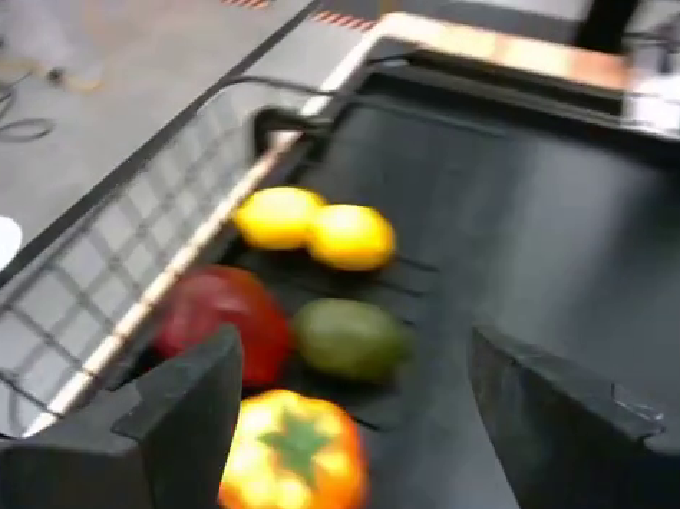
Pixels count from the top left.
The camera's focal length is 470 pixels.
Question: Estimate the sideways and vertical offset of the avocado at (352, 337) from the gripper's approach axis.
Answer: right by 1.3 centimetres, down by 9.2 centimetres

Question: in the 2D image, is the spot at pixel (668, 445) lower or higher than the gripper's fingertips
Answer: lower

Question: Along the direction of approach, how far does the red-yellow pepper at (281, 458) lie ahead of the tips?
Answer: 9.2 centimetres

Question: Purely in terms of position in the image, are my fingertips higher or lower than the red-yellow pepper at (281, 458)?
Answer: higher

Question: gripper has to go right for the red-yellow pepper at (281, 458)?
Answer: no

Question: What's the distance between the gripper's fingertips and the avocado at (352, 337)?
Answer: 19.2 centimetres

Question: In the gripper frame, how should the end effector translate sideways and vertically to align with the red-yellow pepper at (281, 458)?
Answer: left by 2.8 centimetres, down by 11.9 centimetres

